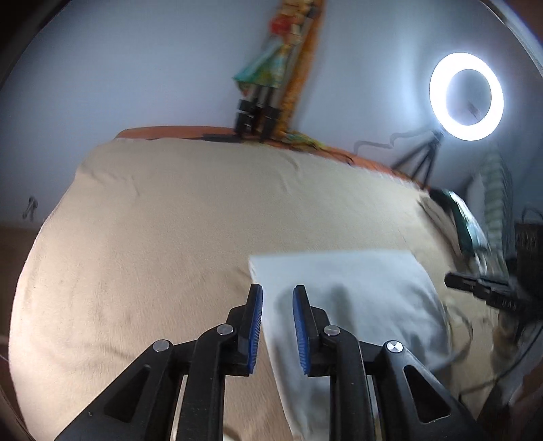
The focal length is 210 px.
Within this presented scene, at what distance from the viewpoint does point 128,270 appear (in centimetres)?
15.6

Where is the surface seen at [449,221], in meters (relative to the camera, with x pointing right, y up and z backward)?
(0.409, 0.029, -0.354)

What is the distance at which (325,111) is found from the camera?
41.6 cm

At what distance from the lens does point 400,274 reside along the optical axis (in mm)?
229

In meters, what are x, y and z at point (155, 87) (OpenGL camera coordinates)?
(-0.239, 0.301, -0.298)

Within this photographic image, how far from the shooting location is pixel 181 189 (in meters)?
0.239

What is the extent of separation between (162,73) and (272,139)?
0.923 ft

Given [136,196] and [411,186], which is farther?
[411,186]

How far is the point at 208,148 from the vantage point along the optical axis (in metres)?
0.314

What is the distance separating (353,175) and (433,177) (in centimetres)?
54.5

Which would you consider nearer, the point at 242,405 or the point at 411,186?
the point at 242,405

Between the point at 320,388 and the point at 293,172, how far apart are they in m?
0.301

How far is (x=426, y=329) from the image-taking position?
0.573 feet

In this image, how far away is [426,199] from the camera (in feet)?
1.382

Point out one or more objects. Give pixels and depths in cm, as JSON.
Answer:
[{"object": "white cloth", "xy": [356, 299], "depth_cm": 18.7}, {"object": "blanket", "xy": [170, 237], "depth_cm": 19.2}]

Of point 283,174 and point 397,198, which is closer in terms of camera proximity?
point 283,174

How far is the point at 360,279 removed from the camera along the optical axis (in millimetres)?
208

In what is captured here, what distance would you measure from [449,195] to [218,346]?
1.820ft
